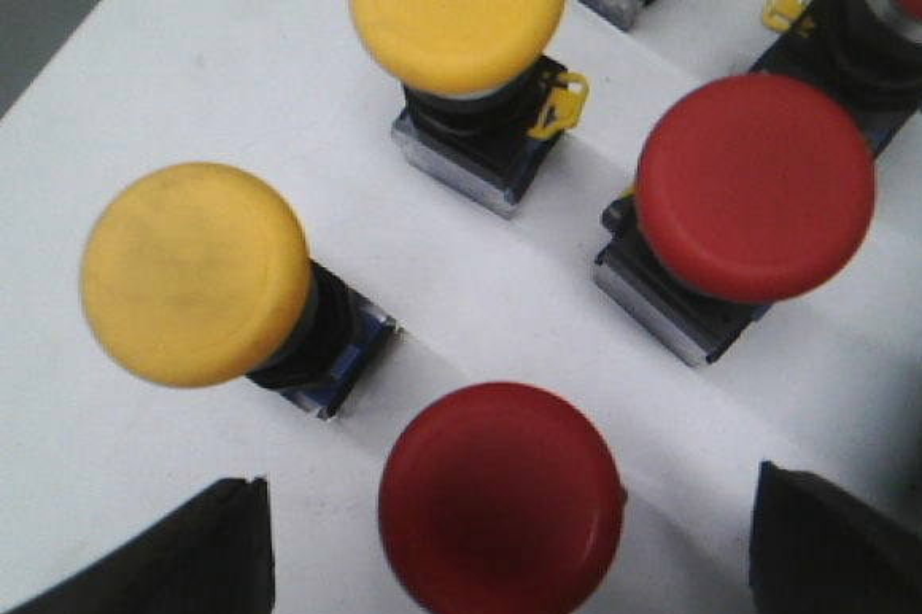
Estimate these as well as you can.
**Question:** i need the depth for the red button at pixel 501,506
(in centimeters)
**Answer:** ~11.9 cm

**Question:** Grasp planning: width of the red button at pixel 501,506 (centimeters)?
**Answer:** ~3.8 cm

